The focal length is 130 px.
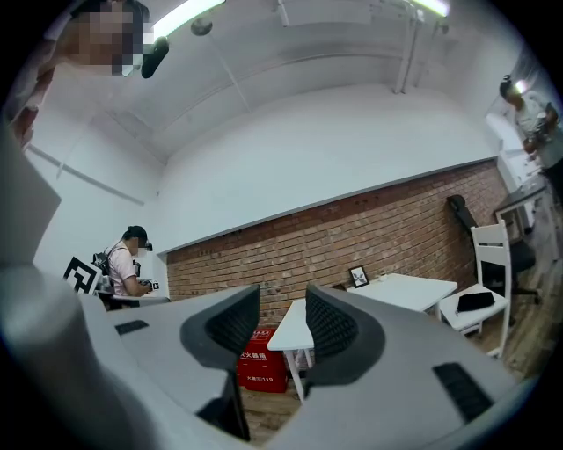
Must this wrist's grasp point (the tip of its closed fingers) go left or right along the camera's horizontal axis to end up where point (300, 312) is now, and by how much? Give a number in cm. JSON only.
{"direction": "right", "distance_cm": 10.7}

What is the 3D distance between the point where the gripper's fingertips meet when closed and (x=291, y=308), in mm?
852

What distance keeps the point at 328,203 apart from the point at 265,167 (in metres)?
0.661

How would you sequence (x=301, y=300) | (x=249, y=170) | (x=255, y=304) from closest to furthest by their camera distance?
1. (x=255, y=304)
2. (x=301, y=300)
3. (x=249, y=170)

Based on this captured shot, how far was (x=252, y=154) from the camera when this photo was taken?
1.268 m

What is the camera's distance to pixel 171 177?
5.329ft

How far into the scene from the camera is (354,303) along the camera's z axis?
0.220ft

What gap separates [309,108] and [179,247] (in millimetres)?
2202

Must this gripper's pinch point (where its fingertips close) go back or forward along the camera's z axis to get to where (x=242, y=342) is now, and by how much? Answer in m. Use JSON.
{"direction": "back", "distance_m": 0.028}

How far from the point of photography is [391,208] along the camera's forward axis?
36.61 inches

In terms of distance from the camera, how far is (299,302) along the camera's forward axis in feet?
2.823

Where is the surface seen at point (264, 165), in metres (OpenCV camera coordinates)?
(-0.178, -0.536, 1.183)

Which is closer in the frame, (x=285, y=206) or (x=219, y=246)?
(x=285, y=206)

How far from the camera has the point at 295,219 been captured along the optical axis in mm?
1121

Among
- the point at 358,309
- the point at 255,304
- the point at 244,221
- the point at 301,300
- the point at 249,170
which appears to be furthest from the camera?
the point at 249,170

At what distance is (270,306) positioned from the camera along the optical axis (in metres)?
0.972

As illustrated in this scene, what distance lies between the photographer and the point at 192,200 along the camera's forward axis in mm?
1324

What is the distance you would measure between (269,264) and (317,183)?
764 mm

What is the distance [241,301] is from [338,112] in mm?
1801

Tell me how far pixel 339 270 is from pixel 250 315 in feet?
3.244

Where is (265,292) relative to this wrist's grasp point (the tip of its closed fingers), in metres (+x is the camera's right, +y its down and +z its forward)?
(-0.142, 0.524, 0.909)

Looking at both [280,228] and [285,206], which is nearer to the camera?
[285,206]

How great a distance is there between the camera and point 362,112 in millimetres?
1102

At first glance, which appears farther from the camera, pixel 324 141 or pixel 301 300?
pixel 324 141

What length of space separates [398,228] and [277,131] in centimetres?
149.5

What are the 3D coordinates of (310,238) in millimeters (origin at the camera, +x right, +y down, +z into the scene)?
(215, 130, 1046)

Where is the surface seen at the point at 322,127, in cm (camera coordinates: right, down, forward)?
(39.8, -96.4, 115.1)
